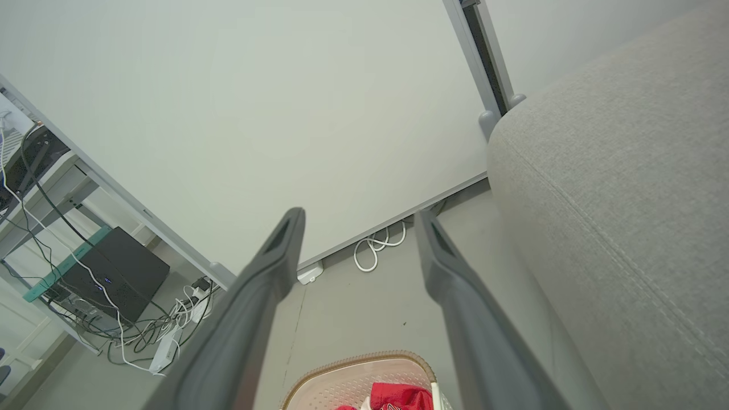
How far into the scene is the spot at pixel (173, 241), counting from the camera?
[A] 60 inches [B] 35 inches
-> B
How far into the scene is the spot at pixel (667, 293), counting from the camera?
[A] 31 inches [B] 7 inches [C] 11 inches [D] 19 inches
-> B
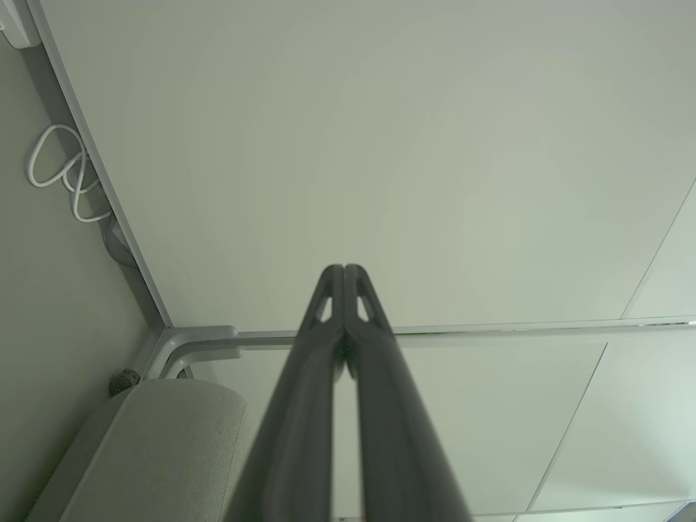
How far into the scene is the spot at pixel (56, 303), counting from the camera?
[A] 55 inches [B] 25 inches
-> B
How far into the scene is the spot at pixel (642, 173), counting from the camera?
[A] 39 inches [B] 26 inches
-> B
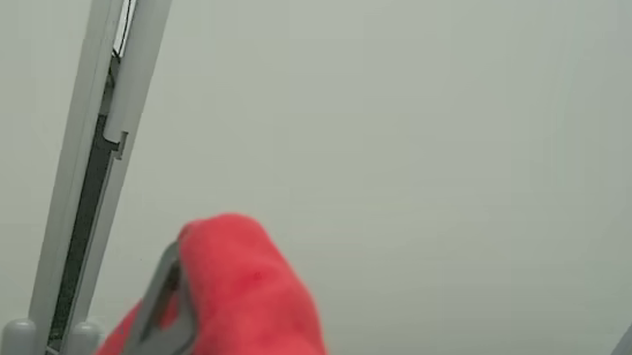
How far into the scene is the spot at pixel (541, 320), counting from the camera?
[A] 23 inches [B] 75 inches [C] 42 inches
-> C
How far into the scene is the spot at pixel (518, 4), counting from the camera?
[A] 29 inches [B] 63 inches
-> A
